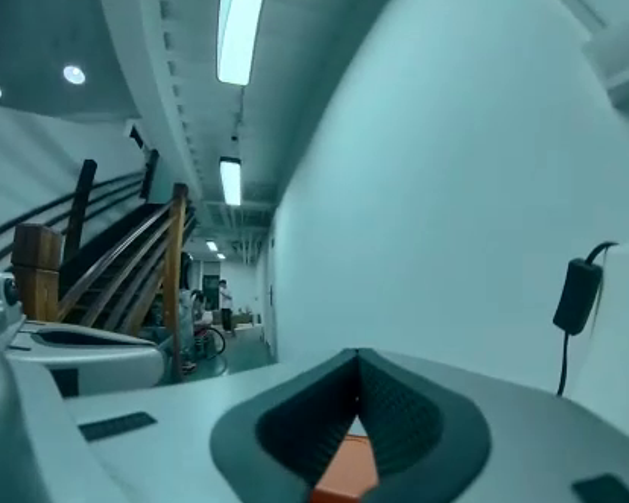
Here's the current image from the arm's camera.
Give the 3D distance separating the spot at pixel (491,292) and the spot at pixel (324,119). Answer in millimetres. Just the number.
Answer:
1308
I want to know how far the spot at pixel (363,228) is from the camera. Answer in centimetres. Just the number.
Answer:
78.8
